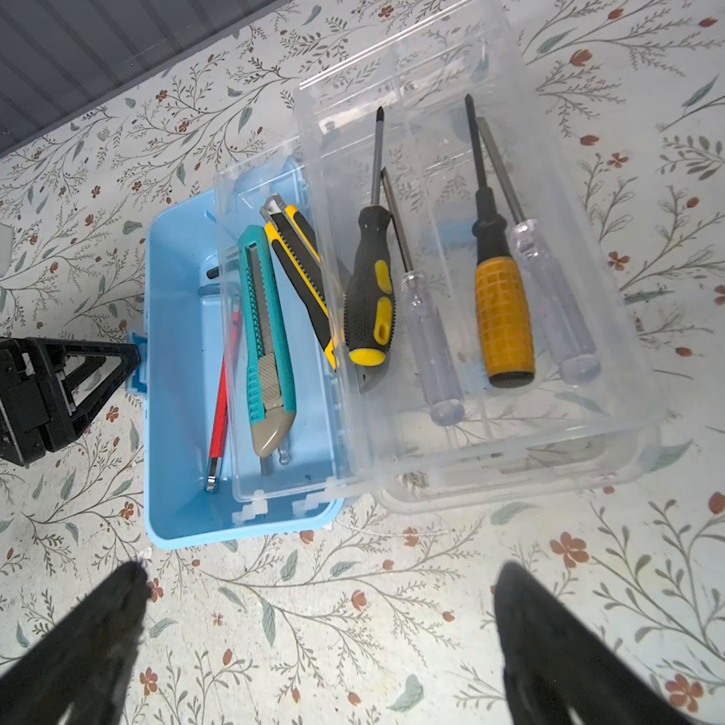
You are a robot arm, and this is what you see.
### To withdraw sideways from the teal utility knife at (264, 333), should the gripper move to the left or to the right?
right

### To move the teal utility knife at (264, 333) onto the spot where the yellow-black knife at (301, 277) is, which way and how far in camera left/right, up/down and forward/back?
right by 2.6 cm / up by 3.5 cm / back by 0.5 cm

